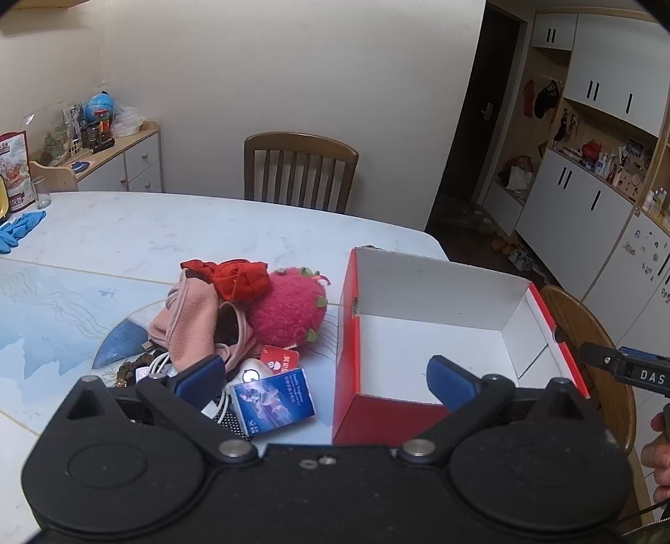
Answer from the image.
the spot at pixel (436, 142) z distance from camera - 1.20 metres
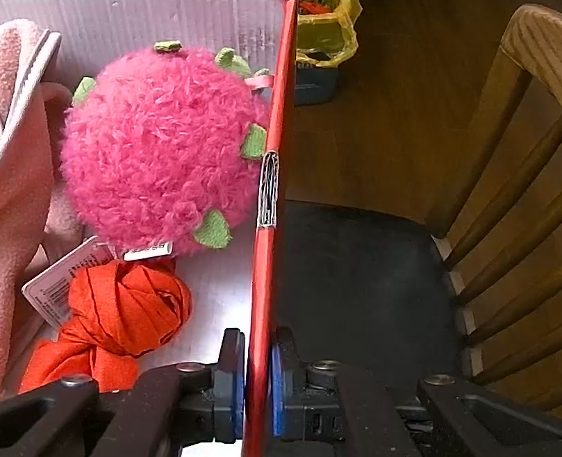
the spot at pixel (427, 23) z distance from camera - 1.52 metres
